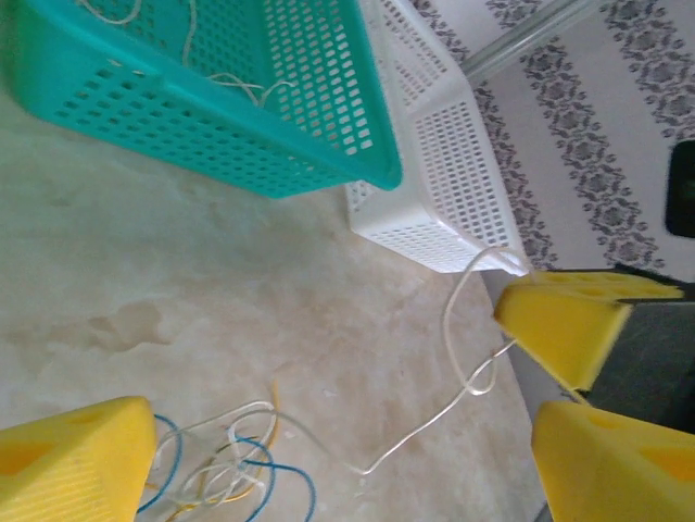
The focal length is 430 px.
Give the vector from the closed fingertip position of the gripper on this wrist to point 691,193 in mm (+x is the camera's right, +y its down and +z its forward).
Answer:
(138, -62, 73)

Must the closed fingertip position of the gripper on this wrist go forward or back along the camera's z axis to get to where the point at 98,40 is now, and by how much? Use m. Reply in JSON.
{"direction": "forward", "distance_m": 0.063}

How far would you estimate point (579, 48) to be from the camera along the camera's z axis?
2.328 feet

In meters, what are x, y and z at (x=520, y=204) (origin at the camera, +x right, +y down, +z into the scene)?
(0.319, -0.105, 0.753)

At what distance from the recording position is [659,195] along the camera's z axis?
0.628 m

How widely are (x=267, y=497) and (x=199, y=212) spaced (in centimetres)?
19.2

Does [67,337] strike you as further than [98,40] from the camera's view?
Yes

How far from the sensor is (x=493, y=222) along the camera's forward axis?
0.559 meters

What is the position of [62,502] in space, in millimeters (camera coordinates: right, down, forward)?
(-42, 36, 63)

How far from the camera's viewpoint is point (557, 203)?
2.350ft

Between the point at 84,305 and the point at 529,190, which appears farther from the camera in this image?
the point at 529,190

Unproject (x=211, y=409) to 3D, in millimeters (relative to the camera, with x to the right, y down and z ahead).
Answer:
(-77, 86, 254)

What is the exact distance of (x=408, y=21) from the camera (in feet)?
1.815

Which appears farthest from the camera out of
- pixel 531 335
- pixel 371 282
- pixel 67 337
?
pixel 371 282

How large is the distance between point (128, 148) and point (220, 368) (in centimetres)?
15.0

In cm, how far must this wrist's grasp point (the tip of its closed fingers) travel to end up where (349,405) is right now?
26.7

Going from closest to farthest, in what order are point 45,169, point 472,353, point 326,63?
point 45,169 < point 326,63 < point 472,353

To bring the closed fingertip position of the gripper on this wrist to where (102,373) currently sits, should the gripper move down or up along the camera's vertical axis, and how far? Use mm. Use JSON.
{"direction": "down", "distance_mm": 21}

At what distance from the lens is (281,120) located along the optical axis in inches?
8.99

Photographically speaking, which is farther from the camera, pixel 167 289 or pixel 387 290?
pixel 387 290

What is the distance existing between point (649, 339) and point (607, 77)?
71.0cm

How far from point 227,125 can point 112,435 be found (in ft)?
0.633

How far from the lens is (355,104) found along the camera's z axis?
35.6 centimetres

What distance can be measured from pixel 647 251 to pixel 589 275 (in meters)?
0.579

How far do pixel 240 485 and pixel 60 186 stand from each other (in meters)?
0.199

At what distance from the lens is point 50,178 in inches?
9.06

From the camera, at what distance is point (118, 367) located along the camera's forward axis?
22.3 centimetres
